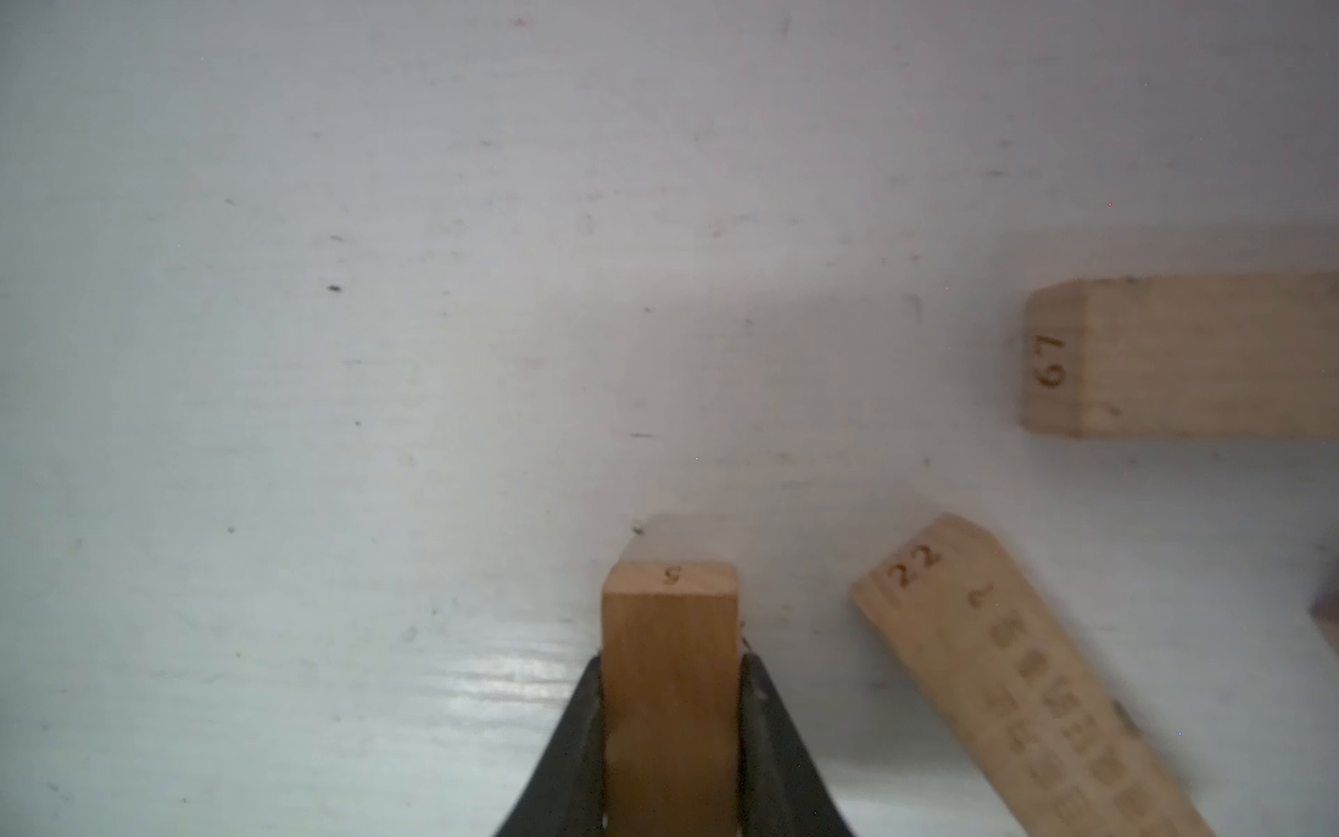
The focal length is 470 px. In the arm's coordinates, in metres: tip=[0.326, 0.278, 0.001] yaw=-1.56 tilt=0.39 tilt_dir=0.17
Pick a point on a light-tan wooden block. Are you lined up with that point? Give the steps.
Light-tan wooden block: at (950, 602)
Spot straight below the gripper: (669, 685)
Gap right in the image ≈ 0.049 m
Gap up in the image ≈ 0.022 m
Image right, in the arm's axes = (cos(yaw), sin(yaw)) = (cos(-1.56), sin(-1.56)) = (0.011, -1.000)
Image up, in the arm's axes = (-sin(yaw), cos(yaw)) = (1.000, 0.011)
Move = gap right × image right + gap up × image up = 0.049 × (0.011, -1.000) + 0.022 × (1.000, 0.011) = (0.023, -0.049) m
New position = tip + move = (0.326, 0.278) + (0.023, -0.049) = (0.349, 0.229) m
Distance to move = √(0.023² + (-0.049)²) = 0.054 m
Lined up (within 0.02 m)? 0.054 ≥ 0.02, so no
